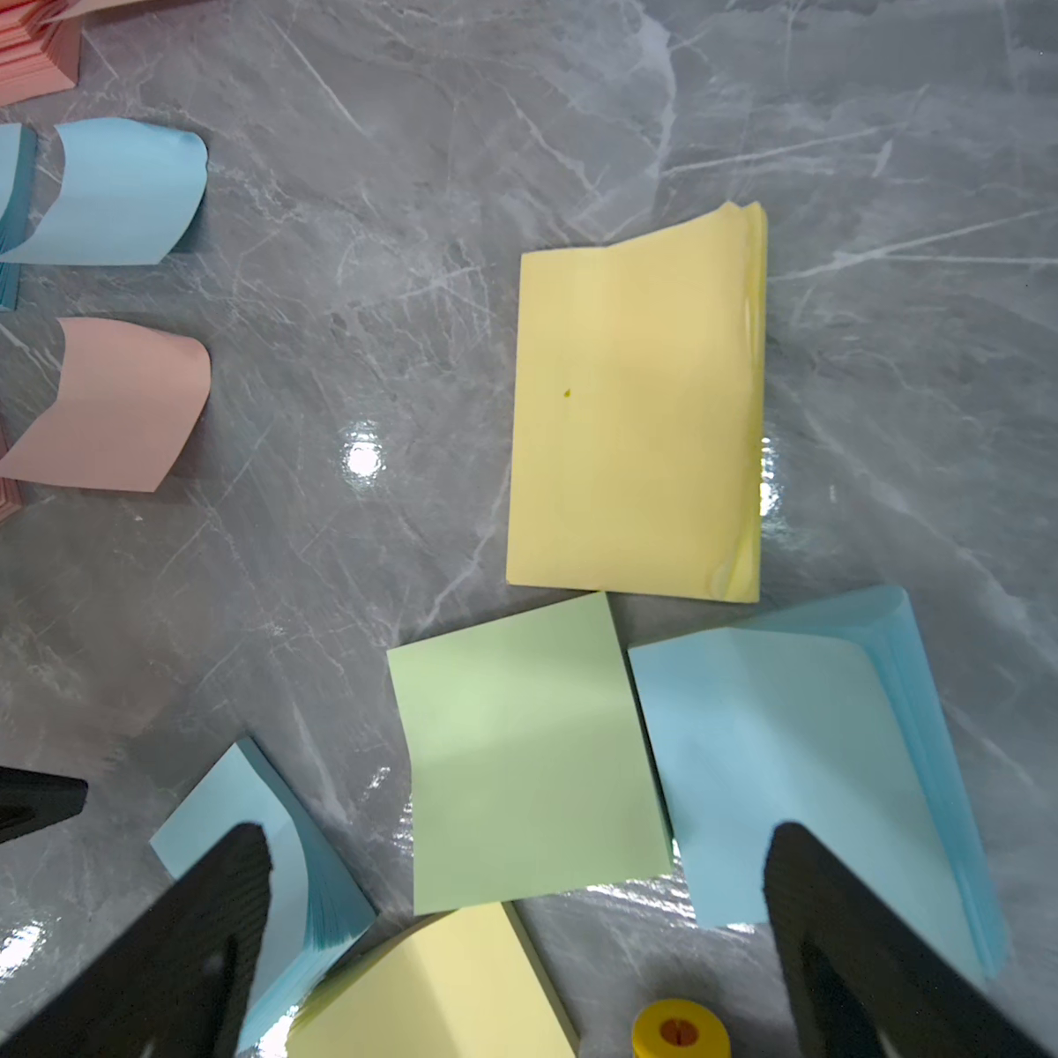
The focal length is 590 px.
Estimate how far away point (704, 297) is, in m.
0.168
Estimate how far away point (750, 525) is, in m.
0.158
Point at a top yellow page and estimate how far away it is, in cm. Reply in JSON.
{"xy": [638, 402], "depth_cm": 17.8}
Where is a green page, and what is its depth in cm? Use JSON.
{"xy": [539, 817], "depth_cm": 17.6}
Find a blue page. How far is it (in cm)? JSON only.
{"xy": [133, 182], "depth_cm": 25.1}
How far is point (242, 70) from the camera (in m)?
0.242
